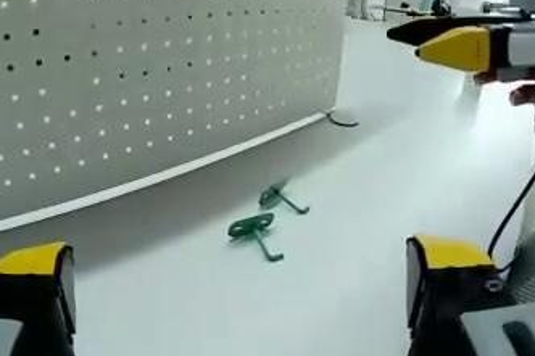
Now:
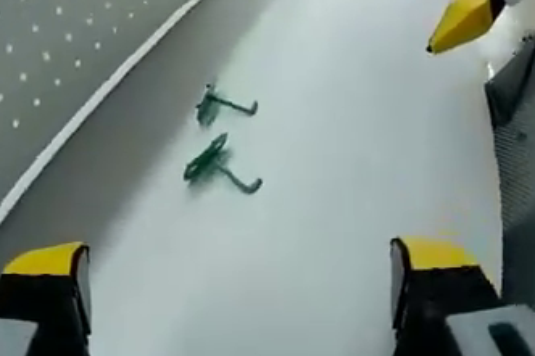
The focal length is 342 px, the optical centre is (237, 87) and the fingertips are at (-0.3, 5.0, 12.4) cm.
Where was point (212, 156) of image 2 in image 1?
[255, 227]
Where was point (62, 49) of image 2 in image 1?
[182, 116]
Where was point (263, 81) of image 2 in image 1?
[324, 194]
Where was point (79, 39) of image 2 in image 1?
[197, 116]
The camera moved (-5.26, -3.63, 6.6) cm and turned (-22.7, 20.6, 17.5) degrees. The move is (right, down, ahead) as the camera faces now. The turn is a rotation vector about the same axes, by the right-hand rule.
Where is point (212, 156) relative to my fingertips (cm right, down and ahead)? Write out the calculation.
In image 1: (255, 227)
Lens distortion: too large to triangulate
Depth by eye ~ 24.0 cm
Right of the camera = (x - centre x) * depth / focal length = (212 - 237) * 24.0 / 342 = -1.8 cm
Down from the camera = (y - centre y) * depth / focal length = (156 - 87) * 24.0 / 342 = 4.8 cm
From the fingertips = (right, down, depth) - fingertips = (-1.8, 4.8, 24.0) - (-0.3, 5.0, 12.4) = (-1.5, -0.2, 11.6) cm
Between the fingers? no
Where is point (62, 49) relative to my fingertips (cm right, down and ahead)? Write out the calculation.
In image 1: (182, 116)
Lens distortion: too large to triangulate
Depth by eye ~ 24.4 cm
Right of the camera ~ -13.9 cm
Down from the camera ~ -3.1 cm
From the fingertips = (right, down, depth) - fingertips = (-13.9, -3.1, 24.4) - (-0.3, 5.0, 12.4) = (-13.6, -8.1, 12.0) cm
Between the fingers? no
